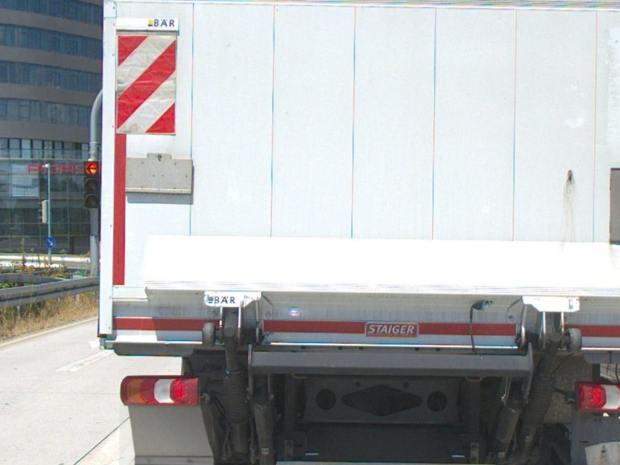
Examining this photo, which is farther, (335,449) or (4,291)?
(4,291)

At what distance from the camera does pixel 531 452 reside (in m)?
5.01

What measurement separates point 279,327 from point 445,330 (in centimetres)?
72

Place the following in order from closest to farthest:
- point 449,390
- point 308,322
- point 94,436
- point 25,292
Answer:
point 308,322
point 449,390
point 94,436
point 25,292

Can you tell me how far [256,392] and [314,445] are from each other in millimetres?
1909

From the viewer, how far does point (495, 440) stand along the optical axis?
202 inches

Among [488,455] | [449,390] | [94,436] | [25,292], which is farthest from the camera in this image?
[25,292]

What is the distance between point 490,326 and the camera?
4.64m

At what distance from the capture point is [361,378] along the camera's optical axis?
5070 mm

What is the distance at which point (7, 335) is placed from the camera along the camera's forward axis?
1703 cm

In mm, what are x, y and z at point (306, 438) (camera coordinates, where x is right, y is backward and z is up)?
(-18, -5061, -925)

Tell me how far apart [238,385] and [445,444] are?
2028 mm

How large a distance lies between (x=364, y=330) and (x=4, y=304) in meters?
14.4

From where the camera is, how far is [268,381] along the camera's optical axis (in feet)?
22.3

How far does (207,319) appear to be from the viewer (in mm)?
4662

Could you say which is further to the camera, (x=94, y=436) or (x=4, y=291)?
(x=4, y=291)

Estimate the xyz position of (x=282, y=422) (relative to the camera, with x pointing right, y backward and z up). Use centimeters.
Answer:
(-13, -501, -84)

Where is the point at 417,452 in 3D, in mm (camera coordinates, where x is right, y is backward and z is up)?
(511, -5117, -1001)

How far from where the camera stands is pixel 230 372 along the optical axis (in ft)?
22.7

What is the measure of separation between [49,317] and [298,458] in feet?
52.4

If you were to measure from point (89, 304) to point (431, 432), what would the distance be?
1949cm

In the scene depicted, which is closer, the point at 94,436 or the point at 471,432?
the point at 471,432

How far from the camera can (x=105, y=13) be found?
15.0ft
